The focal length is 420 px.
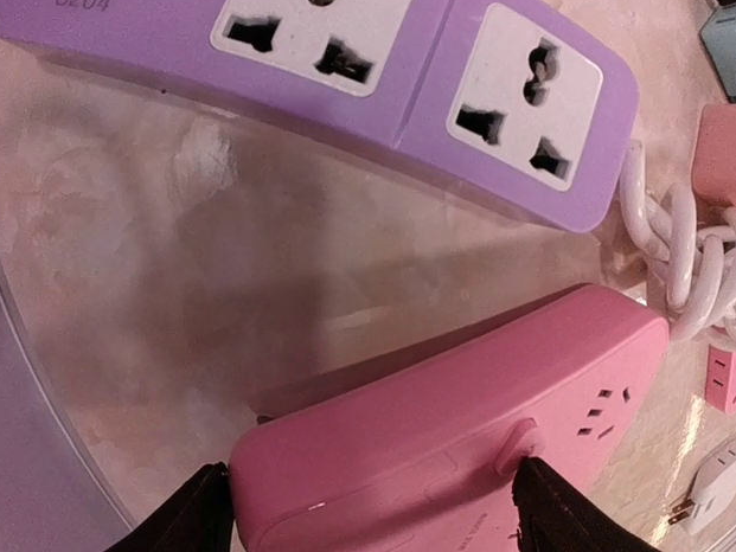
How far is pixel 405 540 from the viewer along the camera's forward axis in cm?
8.7

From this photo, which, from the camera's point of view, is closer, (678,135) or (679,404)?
(678,135)

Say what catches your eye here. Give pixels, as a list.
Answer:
- white coiled cord [685, 255]

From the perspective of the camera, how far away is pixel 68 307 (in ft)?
0.331

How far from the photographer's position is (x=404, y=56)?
0.075 metres

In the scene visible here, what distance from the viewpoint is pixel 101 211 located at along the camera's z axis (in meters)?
0.097

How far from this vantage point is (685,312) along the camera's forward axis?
0.335ft

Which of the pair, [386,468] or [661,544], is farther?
[661,544]

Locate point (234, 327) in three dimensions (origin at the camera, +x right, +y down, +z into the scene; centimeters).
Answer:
(-3.7, 1.4, 11.2)

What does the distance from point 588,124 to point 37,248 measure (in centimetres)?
15.0

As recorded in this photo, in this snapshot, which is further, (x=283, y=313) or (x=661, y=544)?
(x=661, y=544)

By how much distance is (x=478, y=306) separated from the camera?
126 millimetres

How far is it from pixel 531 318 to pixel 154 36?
0.385 ft

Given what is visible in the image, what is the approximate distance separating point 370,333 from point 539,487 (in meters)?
0.064

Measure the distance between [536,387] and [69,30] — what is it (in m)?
0.131

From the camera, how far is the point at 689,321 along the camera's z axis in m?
0.101

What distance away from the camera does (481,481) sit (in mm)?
91

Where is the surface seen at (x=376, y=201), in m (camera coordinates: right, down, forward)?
(0.002, -0.020, 0.111)
